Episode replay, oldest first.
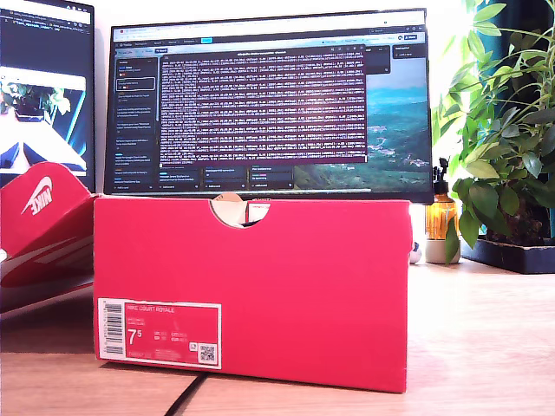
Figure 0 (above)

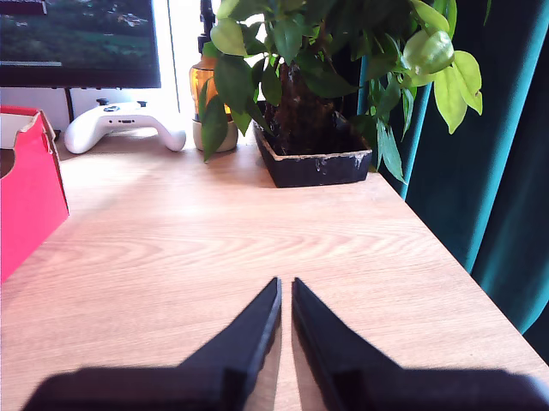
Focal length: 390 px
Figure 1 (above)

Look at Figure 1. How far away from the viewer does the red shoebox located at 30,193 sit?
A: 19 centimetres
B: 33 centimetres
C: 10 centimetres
B
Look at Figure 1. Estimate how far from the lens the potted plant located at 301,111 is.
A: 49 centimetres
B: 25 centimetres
A
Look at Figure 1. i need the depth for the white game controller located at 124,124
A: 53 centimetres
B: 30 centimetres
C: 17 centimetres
A
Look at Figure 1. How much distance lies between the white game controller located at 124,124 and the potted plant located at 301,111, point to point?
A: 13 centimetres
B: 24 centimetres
B
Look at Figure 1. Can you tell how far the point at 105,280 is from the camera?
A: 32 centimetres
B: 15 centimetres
A
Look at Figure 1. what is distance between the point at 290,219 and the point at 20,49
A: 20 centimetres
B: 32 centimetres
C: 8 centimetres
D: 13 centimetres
B
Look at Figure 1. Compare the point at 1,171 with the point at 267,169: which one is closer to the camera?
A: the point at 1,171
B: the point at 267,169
A
